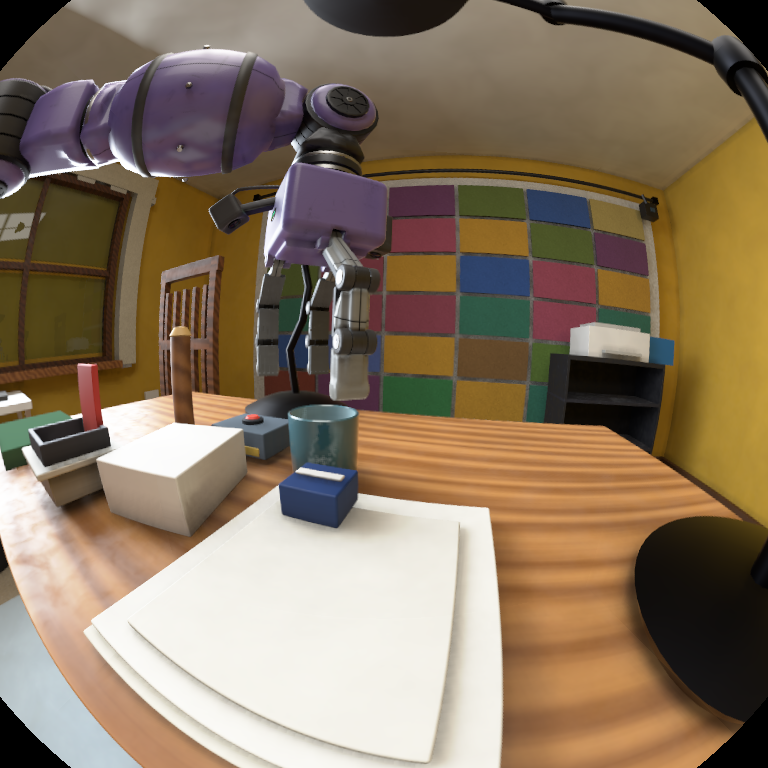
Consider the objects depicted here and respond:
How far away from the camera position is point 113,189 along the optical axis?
4.407 feet

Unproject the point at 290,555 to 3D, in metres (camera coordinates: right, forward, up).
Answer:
(-0.067, 0.182, -0.122)

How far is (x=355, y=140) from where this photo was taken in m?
0.191

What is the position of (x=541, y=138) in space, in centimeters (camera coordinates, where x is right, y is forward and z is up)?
(125.9, 157.5, 196.3)

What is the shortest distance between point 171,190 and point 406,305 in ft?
8.925

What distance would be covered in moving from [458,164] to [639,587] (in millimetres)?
2902

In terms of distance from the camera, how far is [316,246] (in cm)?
19.2

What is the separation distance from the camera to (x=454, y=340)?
2223 millimetres

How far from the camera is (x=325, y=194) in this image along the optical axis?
173 millimetres

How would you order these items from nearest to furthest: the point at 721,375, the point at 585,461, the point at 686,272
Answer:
the point at 585,461, the point at 721,375, the point at 686,272

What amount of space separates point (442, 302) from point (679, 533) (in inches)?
86.34

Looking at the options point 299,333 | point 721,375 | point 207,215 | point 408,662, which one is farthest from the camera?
point 207,215

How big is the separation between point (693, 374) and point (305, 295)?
2977 millimetres

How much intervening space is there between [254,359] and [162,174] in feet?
9.134

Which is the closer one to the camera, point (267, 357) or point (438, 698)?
point (438, 698)

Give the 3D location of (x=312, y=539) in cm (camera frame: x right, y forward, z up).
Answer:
(-5.5, 20.4, -12.0)

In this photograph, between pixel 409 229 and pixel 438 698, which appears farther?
pixel 409 229

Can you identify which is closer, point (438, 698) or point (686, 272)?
point (438, 698)

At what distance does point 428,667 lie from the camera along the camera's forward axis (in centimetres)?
9.7

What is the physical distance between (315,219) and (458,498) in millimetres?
322

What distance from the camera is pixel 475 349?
2.192 m

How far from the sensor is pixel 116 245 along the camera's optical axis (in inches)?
61.55

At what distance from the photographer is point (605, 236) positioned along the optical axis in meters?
1.782
